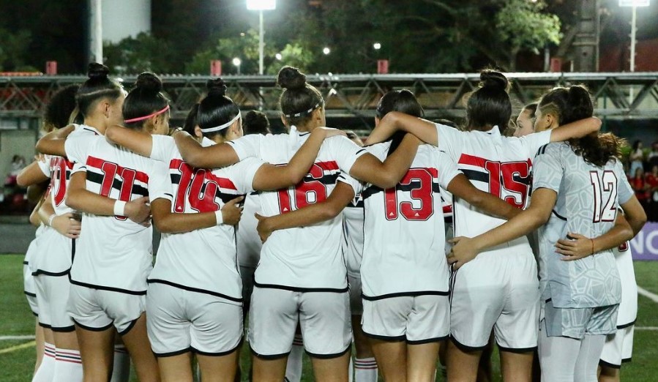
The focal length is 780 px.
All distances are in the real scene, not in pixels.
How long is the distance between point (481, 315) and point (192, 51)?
50.7 meters

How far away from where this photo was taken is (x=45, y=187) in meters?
5.43

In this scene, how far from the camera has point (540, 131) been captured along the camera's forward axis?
4.55m

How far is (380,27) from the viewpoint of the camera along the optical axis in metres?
33.2

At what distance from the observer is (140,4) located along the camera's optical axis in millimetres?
44594

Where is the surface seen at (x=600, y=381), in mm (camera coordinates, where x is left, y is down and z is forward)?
(-1619, 1137, 4656)

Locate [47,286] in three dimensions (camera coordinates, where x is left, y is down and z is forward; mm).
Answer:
(1629, 552, 4516)

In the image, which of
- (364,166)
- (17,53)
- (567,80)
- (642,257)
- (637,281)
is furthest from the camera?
(17,53)

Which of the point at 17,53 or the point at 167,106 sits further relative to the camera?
the point at 17,53

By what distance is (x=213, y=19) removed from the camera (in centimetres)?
5606

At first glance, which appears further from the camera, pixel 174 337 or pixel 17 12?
pixel 17 12

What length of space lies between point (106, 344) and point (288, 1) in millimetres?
51837

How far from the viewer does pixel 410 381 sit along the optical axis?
13.3 ft

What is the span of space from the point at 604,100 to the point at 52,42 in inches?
1412

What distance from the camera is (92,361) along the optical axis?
424 centimetres

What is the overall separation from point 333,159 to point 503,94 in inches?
39.6

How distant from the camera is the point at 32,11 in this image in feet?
141

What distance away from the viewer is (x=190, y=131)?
17.5 feet

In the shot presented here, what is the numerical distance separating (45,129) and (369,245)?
7.53 feet

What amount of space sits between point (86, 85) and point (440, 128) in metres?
2.05

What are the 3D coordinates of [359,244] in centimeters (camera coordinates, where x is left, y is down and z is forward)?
(-19, 34, 494)

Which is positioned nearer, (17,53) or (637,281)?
(637,281)

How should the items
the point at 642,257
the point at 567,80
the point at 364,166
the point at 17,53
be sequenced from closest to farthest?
the point at 364,166 → the point at 642,257 → the point at 567,80 → the point at 17,53
